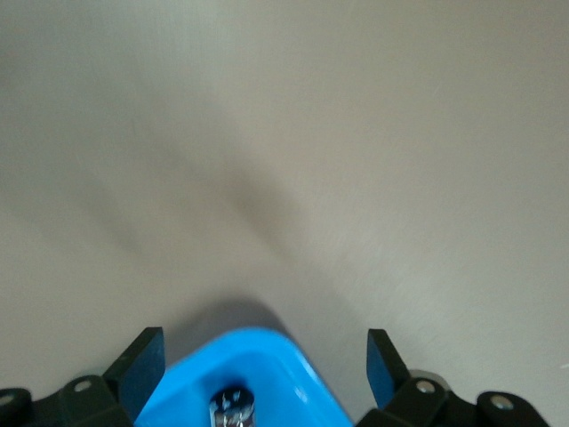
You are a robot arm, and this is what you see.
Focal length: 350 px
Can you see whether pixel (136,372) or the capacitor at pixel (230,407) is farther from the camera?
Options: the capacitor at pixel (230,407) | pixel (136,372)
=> the capacitor at pixel (230,407)
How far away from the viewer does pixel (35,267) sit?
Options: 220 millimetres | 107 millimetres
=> 220 millimetres
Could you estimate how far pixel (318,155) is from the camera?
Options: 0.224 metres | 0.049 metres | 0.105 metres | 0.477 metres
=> 0.224 metres
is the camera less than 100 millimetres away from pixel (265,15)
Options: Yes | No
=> No
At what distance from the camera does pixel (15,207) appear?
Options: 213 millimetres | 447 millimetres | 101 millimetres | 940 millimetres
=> 213 millimetres
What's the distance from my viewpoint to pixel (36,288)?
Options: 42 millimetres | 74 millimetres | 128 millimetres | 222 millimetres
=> 222 millimetres
